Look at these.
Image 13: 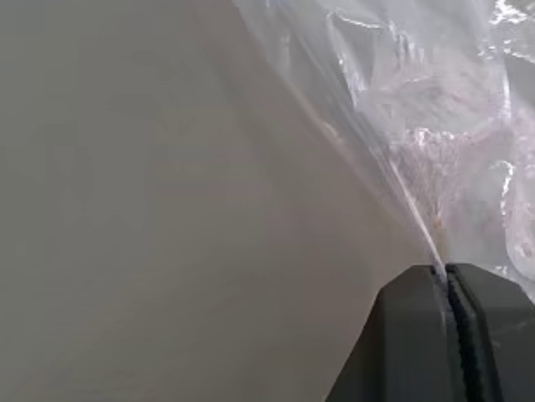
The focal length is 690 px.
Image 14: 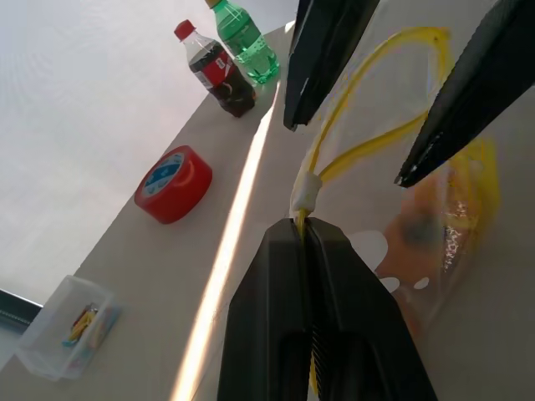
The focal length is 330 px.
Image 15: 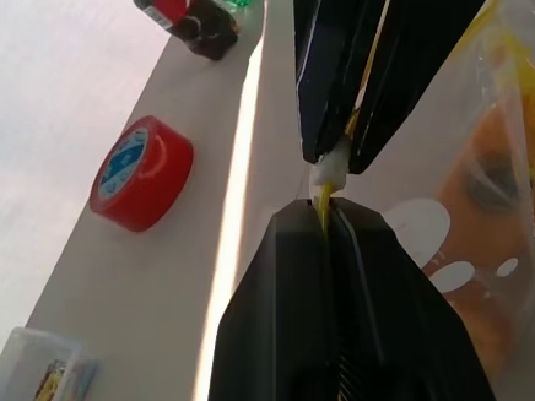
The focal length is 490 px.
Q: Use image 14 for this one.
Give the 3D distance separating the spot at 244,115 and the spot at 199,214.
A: approximately 23 centimetres
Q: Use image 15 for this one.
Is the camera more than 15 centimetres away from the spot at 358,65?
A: no
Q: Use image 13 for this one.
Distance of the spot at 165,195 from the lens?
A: approximately 10 centimetres
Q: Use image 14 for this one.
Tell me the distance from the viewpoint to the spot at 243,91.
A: approximately 58 centimetres
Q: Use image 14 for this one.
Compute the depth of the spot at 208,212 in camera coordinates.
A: approximately 45 centimetres
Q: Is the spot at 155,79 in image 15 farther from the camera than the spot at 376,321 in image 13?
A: yes
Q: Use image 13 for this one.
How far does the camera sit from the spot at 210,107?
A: approximately 10 centimetres
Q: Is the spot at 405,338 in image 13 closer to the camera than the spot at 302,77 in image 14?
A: yes
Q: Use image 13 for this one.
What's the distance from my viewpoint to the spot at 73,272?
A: approximately 9 centimetres
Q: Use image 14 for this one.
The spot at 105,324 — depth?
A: approximately 41 centimetres
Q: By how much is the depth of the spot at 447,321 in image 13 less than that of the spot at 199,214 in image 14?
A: 39 centimetres
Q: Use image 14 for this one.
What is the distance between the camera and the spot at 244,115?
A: approximately 60 centimetres
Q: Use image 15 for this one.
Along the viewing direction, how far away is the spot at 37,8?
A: approximately 79 centimetres
